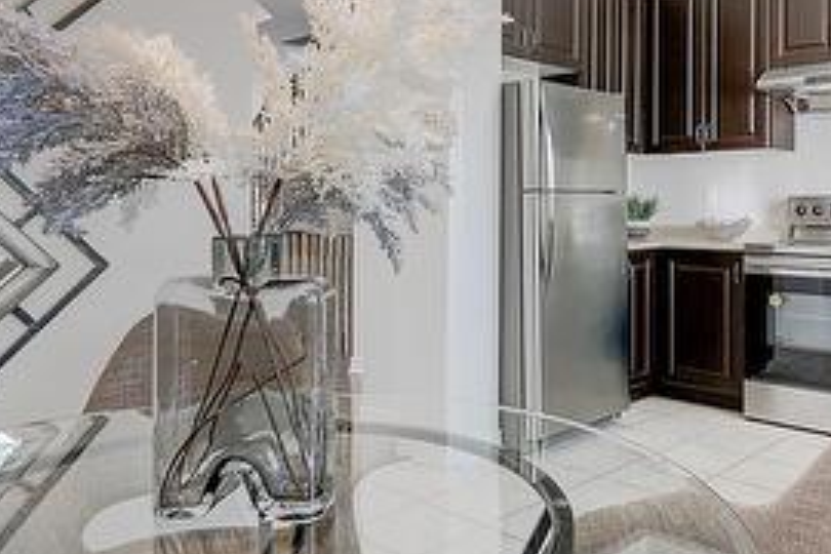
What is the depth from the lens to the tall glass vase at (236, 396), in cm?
103.0
